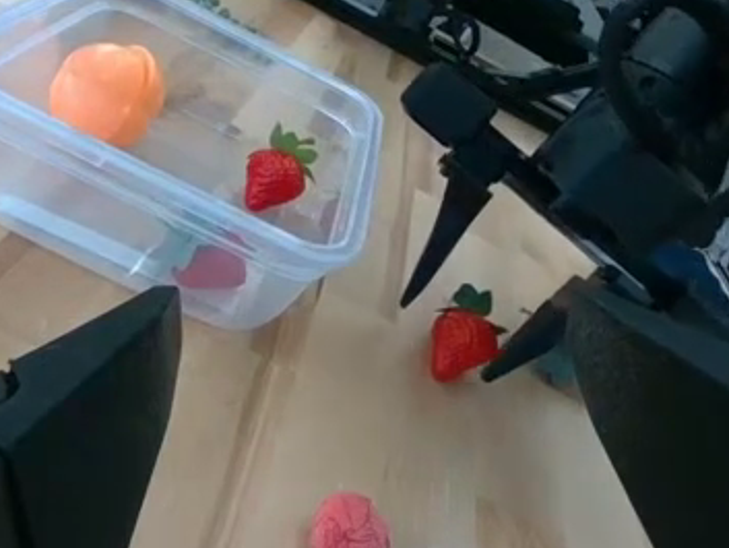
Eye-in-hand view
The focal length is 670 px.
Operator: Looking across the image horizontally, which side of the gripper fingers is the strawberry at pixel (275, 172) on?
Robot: left
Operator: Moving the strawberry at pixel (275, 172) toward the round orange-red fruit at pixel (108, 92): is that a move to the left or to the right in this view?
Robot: left
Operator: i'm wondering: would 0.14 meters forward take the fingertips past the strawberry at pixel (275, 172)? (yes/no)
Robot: no
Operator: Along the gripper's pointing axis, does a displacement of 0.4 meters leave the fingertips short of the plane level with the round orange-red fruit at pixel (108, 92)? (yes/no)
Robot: no
